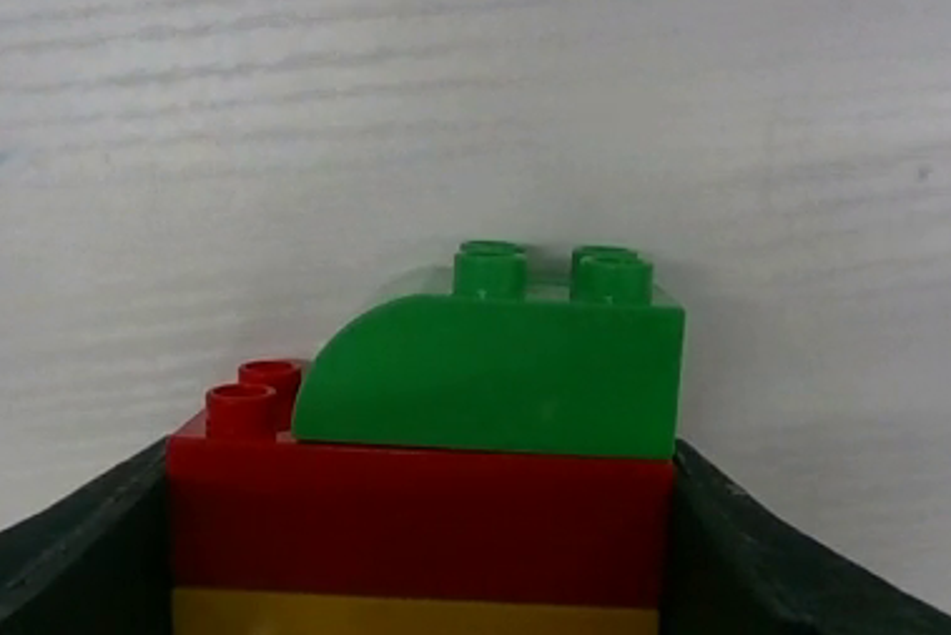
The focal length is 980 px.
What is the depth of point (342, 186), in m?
0.145
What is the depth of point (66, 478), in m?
0.157
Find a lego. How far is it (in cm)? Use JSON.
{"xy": [503, 352], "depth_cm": 11.7}
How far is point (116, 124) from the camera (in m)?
0.146
